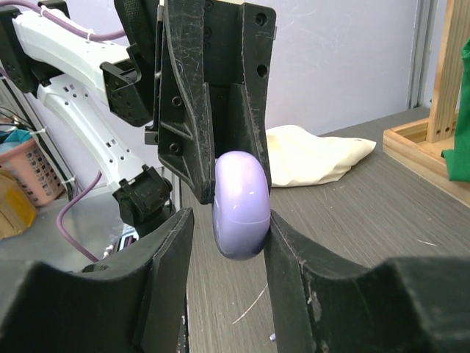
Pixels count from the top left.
The actual length of the lilac oval charging case at (242, 206) is close to 0.05 metres.
